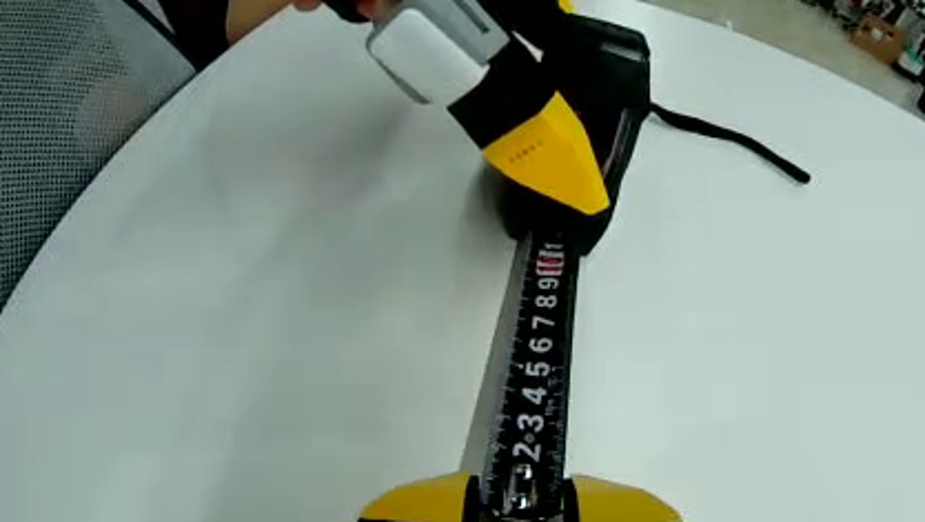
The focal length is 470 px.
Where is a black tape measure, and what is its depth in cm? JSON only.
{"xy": [522, 494], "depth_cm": 11.5}
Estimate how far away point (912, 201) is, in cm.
29.7
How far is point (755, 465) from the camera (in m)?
0.151
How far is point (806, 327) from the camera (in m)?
0.196
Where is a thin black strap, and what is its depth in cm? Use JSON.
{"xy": [675, 118], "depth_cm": 28.1}
